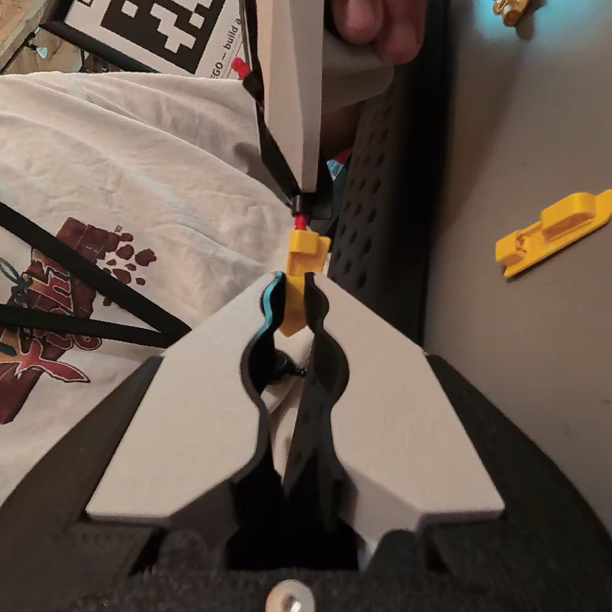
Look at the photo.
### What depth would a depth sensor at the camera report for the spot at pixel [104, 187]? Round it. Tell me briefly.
I'd estimate 33 cm.

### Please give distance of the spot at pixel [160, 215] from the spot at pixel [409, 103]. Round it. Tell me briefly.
20 cm

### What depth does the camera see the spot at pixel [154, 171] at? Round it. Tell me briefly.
Its depth is about 35 cm.

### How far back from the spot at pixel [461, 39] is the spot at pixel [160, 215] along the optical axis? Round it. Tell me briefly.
Looks like 6 cm.

